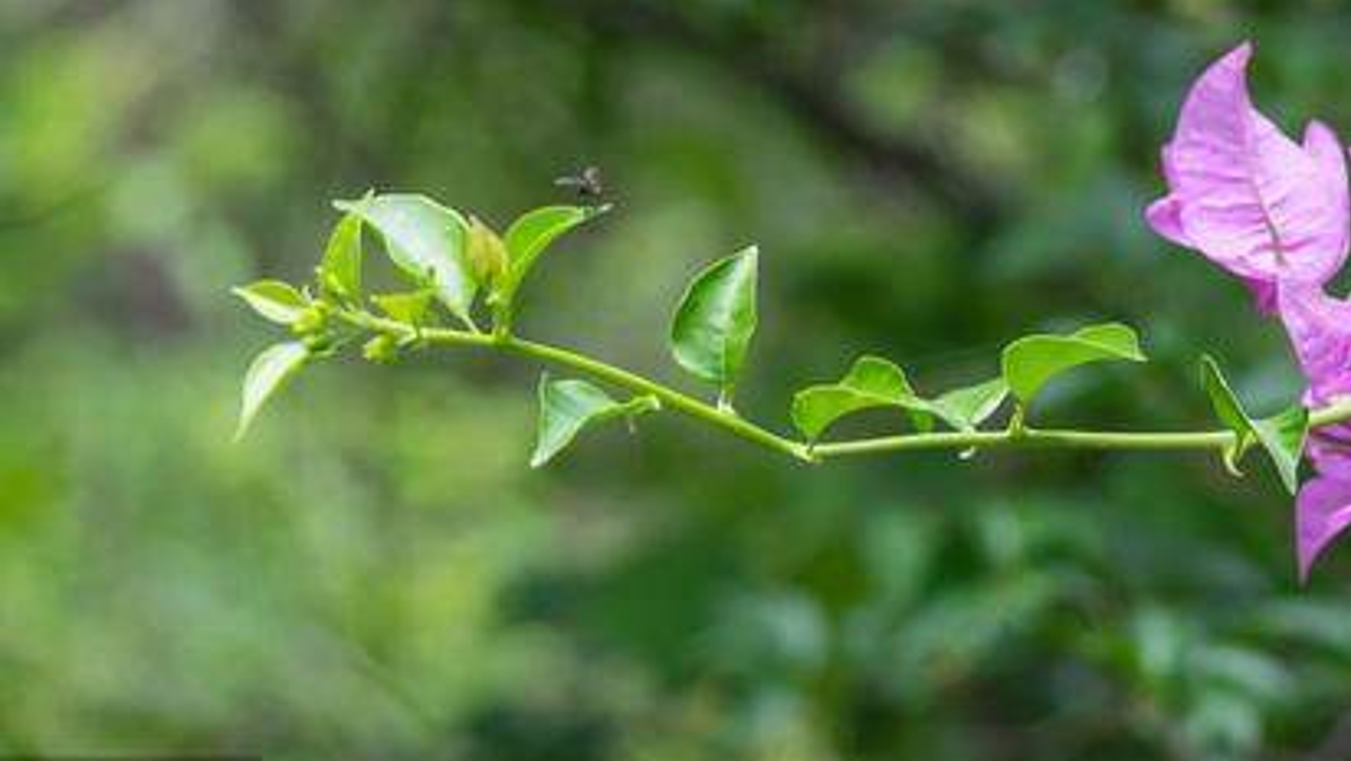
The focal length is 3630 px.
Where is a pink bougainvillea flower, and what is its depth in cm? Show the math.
Pixel: (1250, 188)
Opposite edges: (1188, 90), (1316, 283)
Size in the image = √((1316 - 1188)² + (283 - 90)²) = 232 px
True size ≈ 4.2 cm
Depth = focal length × true size / size in the image = 3630 × 4.2 / 232 = 65.7 cm
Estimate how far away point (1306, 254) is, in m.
0.656
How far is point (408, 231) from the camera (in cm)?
67.0
